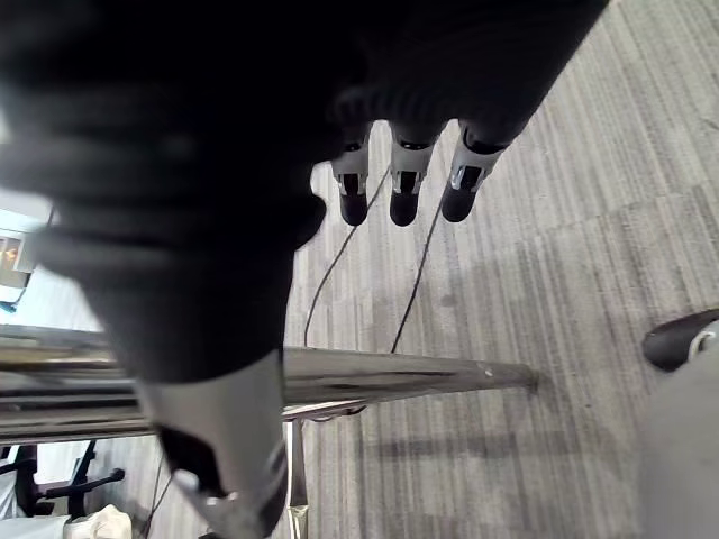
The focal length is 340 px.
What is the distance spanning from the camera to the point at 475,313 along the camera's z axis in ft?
2.104

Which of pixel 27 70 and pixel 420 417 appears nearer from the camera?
pixel 27 70

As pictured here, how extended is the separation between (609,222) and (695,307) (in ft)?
0.533

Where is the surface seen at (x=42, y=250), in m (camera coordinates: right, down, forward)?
(-0.050, -0.005, 0.054)

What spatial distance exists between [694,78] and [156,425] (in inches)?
30.65

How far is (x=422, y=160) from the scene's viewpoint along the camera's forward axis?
0.149m

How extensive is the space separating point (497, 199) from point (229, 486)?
68.7 centimetres

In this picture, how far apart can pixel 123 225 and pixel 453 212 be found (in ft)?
0.499

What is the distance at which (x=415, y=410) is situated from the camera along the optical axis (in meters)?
0.675

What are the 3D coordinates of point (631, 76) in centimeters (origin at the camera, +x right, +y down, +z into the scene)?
(46.4, -33.9, 55.3)

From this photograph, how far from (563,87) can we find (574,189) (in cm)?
20.6

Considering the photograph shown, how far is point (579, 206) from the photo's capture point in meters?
0.566

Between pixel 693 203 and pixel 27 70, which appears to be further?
pixel 693 203

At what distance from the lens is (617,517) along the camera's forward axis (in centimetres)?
44.8

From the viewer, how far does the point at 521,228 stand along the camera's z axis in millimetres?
619

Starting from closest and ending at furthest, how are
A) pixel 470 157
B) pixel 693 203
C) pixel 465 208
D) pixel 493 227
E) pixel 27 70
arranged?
pixel 27 70 < pixel 470 157 < pixel 465 208 < pixel 693 203 < pixel 493 227

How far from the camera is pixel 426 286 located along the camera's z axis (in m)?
0.723

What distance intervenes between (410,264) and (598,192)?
359 mm

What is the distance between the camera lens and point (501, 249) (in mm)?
636

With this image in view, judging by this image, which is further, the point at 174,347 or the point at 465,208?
the point at 465,208

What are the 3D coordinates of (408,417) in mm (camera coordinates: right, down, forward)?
(115, 271, 681)

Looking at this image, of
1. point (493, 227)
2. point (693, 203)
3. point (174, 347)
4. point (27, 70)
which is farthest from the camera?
point (493, 227)

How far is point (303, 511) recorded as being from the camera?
78.2cm
